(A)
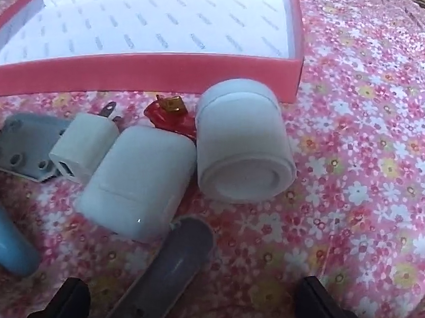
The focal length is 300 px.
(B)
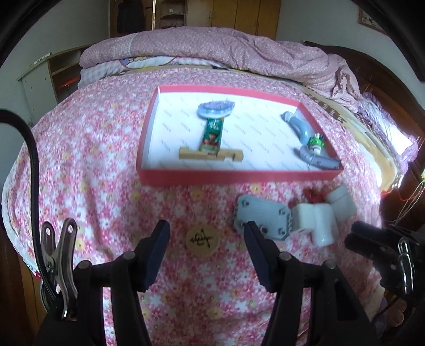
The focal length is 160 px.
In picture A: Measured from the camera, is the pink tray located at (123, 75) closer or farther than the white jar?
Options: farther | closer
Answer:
farther
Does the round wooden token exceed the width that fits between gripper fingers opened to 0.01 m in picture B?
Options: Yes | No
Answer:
Yes
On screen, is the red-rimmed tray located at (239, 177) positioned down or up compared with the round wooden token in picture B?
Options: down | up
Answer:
up
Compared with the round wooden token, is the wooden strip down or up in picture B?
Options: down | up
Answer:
up
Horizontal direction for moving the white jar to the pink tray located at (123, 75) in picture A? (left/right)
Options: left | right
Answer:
left
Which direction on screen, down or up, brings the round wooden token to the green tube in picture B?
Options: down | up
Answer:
up
